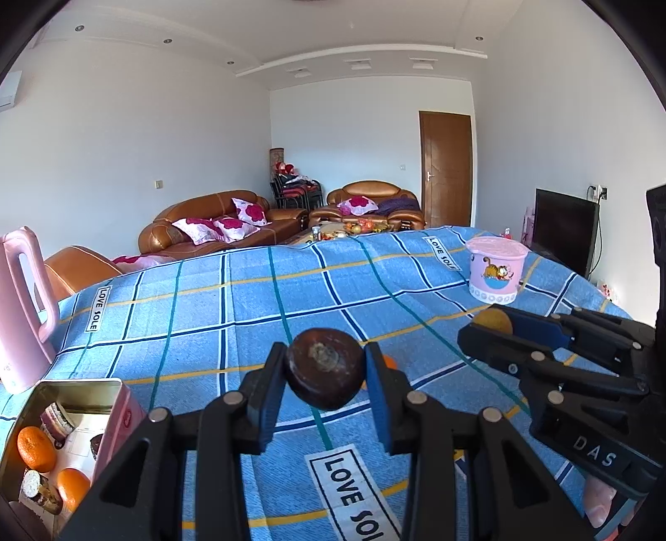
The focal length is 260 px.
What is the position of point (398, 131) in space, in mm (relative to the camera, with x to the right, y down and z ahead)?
(1081, -2291, 3651)

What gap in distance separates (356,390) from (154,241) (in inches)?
95.30

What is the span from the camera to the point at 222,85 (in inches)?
106.67

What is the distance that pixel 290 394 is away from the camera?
20.3cm

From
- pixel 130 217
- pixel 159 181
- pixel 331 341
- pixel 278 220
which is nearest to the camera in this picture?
pixel 331 341

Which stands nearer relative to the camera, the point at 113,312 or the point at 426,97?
the point at 113,312

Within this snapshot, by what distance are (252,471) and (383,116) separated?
4.491 metres

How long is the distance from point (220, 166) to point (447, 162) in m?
3.478

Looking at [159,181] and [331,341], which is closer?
[331,341]

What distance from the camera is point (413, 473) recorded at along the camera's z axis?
0.049 metres

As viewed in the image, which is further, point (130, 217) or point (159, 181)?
point (159, 181)

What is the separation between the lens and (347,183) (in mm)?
4117

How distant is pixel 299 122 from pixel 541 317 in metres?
4.704

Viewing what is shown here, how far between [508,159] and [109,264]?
397.4cm

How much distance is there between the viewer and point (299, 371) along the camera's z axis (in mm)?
98

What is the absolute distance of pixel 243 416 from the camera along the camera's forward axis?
69 mm

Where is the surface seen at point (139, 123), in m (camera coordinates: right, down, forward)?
(-1.922, -1.526, 1.701)

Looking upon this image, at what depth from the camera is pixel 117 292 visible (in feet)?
1.013

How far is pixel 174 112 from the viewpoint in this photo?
2.110 meters

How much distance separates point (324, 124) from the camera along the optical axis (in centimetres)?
386.6

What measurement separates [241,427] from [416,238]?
0.461m

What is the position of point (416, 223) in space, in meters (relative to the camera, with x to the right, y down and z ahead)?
(1.067, -0.607, 3.114)

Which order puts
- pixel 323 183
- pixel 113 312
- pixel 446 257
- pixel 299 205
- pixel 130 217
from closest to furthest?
pixel 113 312, pixel 446 257, pixel 130 217, pixel 299 205, pixel 323 183
